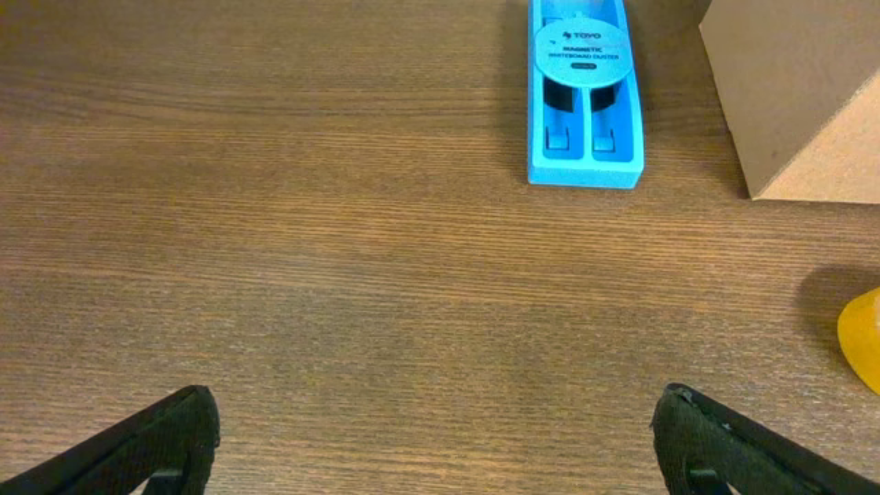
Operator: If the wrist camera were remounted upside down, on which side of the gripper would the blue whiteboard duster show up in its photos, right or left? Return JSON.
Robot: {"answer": "left"}
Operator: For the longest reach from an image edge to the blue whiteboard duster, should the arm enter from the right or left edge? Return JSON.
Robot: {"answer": "left"}
